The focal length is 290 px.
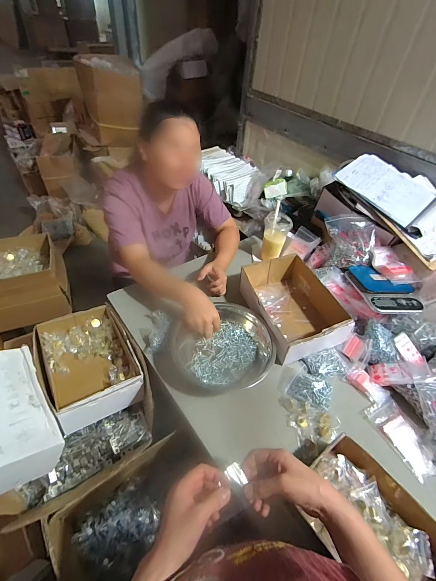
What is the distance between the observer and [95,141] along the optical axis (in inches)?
81.61

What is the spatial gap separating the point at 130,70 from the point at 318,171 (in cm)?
150.1

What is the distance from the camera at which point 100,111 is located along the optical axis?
197.6cm

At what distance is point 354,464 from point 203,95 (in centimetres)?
249.6

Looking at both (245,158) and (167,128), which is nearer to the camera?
(167,128)

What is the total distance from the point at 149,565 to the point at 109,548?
396mm

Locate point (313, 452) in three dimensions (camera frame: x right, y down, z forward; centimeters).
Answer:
(19.5, 33.3, 59.0)

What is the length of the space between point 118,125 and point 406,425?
2364 millimetres

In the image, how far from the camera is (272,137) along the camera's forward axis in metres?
1.35

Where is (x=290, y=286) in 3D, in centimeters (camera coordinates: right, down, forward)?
(23.1, -1.2, 91.7)

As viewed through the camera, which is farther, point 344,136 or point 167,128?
point 344,136

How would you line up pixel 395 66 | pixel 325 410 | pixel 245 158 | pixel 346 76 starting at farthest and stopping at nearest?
pixel 245 158 > pixel 346 76 > pixel 395 66 > pixel 325 410

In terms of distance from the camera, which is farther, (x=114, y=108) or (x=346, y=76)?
(x=114, y=108)

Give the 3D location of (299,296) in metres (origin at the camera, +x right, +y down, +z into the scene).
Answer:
(0.256, 0.020, 0.902)

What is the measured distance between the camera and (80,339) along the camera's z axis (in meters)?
0.82

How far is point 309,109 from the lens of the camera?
1.13m

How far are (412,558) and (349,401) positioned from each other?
0.28 meters

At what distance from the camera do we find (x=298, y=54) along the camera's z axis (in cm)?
107.1

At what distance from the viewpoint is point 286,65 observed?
111.4 cm

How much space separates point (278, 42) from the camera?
1.10 metres

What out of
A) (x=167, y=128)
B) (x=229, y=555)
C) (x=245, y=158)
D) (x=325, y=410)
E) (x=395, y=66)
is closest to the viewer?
(x=229, y=555)

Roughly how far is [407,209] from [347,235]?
0.604 ft

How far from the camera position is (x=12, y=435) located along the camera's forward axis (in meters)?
0.55
